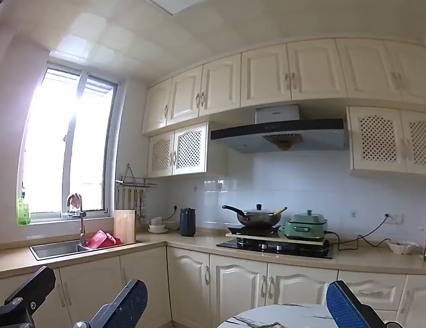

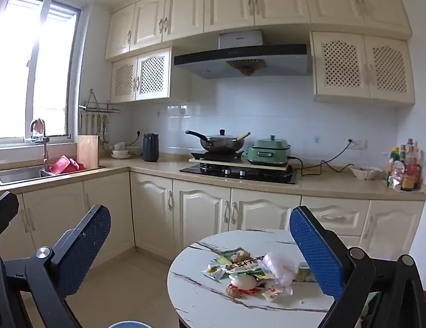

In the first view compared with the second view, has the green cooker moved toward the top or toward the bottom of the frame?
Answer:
toward the bottom
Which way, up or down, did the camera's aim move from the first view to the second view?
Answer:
down
